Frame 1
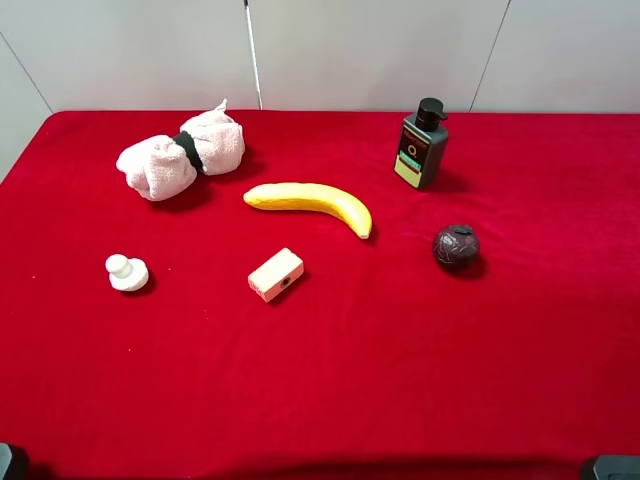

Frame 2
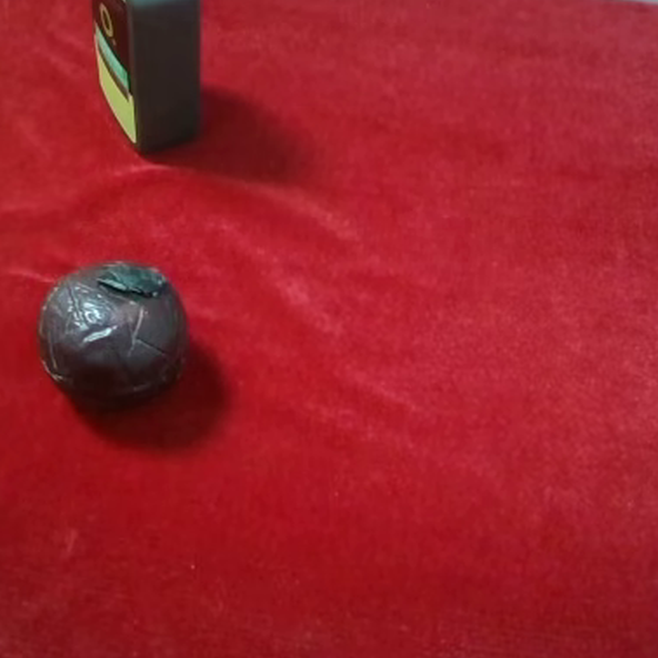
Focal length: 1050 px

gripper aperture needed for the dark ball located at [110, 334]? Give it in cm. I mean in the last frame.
About 5.7 centimeters.

